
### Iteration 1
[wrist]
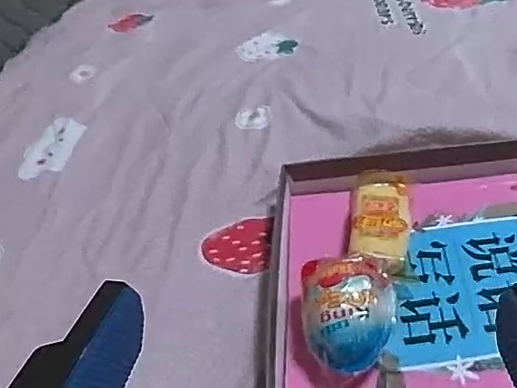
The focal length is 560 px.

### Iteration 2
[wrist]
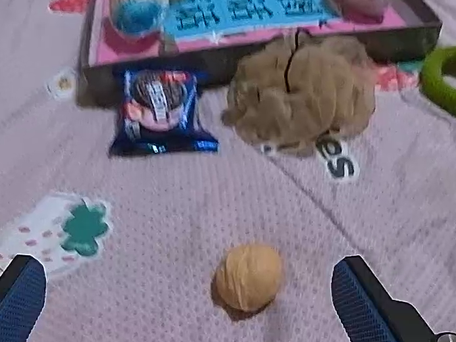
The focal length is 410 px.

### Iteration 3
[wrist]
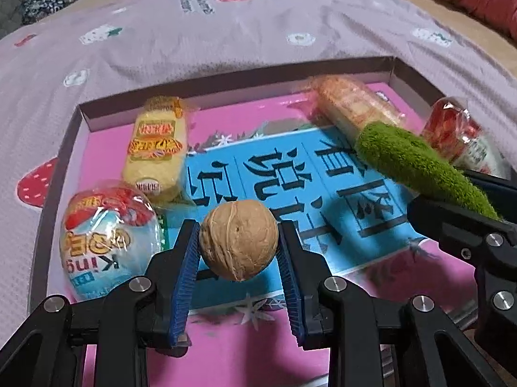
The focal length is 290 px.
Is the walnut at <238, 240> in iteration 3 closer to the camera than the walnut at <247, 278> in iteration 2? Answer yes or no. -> Yes.
